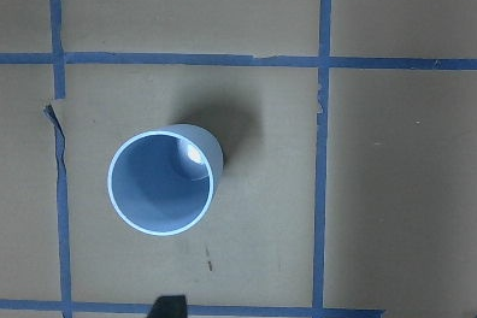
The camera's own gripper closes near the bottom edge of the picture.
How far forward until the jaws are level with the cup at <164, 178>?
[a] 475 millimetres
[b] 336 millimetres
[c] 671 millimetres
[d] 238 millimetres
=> b
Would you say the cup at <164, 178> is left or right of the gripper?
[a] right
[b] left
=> b
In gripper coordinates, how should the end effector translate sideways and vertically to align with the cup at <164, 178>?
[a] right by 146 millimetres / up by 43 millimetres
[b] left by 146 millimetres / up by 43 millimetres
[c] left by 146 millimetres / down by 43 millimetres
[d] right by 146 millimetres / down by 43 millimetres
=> c
